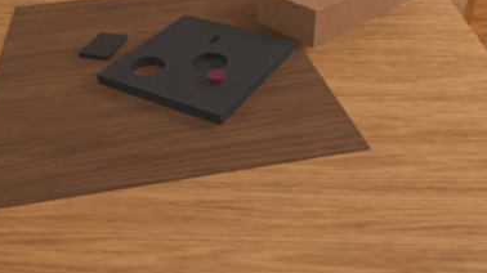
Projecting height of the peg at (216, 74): 0.3 inches
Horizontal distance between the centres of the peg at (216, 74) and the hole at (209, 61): 1.5 inches
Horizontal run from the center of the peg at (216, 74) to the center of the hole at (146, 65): 3.1 inches
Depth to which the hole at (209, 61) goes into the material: 0.3 inches
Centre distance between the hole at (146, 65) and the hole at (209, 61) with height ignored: 2.5 inches
